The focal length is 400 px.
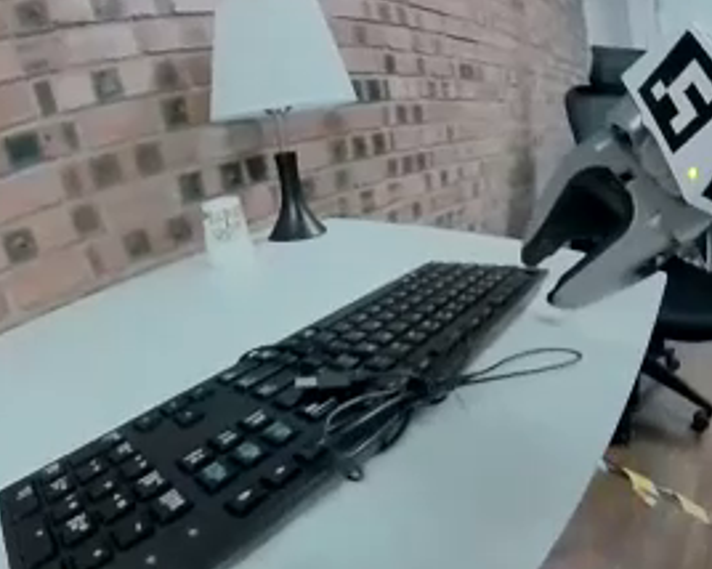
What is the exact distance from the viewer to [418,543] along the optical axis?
6.24 inches

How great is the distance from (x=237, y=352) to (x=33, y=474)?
0.193 m

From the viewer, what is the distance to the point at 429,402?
250 millimetres

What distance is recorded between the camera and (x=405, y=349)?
0.270 meters

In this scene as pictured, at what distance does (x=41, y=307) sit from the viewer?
1.491ft

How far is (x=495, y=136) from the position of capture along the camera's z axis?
1.485 metres

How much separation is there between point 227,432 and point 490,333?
0.679ft

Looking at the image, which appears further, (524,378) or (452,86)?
(452,86)

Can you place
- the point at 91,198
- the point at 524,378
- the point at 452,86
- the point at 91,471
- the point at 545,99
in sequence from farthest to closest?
the point at 545,99, the point at 452,86, the point at 91,198, the point at 524,378, the point at 91,471

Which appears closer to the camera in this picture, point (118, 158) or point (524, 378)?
point (524, 378)

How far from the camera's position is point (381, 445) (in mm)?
212

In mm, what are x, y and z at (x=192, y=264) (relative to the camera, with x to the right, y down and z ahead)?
(-245, -38, 588)

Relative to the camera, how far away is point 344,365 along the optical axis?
25.1 centimetres

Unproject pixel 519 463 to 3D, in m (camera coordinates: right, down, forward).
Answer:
(0.091, 0.089, 0.205)

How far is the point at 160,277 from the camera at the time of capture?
0.544 meters

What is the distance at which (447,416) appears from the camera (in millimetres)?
243

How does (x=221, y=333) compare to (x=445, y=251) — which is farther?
(x=445, y=251)

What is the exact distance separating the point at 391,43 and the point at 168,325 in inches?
35.81

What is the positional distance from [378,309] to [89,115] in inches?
19.32

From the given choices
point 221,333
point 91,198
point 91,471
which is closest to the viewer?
point 91,471

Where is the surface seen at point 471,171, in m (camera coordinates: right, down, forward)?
(0.375, -0.363, 1.369)

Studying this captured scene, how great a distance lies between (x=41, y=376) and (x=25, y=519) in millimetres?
237

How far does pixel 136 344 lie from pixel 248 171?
44.8 cm
